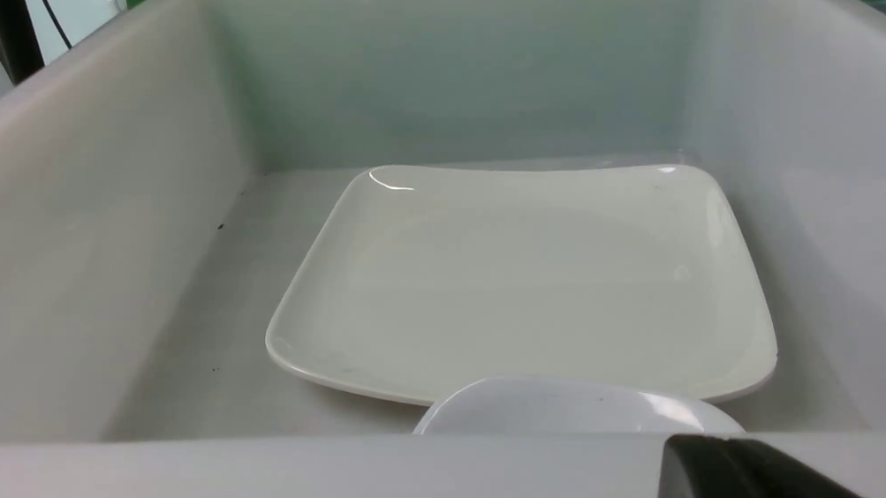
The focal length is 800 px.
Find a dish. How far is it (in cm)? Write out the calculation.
Position in the image: (579, 403)
Edges: (432, 406), (714, 406)
Span in the image = 714 - 432 = 282 px
Real span: about 10.8 cm
Distance = focal length * real span / span in the image = 800 * 10.8 / 282 = 30.6 cm
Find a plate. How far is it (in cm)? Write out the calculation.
Position in the image: (526, 281)
Edges: (290, 285), (761, 285)
Span in the image = 761 - 290 = 471 px
Real span: about 25.4 cm
Distance = focal length * real span / span in the image = 800 * 25.4 / 471 = 43.1 cm
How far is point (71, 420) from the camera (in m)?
0.35
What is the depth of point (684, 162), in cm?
59.2
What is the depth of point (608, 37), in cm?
56.3
